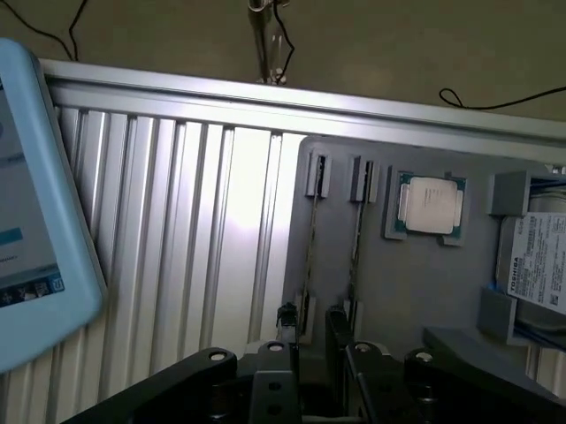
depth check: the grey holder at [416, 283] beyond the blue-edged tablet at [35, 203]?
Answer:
yes
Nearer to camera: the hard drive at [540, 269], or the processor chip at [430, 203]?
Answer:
the hard drive
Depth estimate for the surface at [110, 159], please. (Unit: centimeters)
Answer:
about 27.9 centimetres
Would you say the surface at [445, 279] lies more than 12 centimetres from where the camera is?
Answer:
yes
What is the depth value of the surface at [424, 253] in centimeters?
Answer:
about 28.0 centimetres
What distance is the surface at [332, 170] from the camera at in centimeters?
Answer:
about 27.9 centimetres
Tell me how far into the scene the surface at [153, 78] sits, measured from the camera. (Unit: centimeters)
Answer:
about 27.7 centimetres
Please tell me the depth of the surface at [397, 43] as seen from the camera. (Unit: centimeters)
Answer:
about 111.4 centimetres
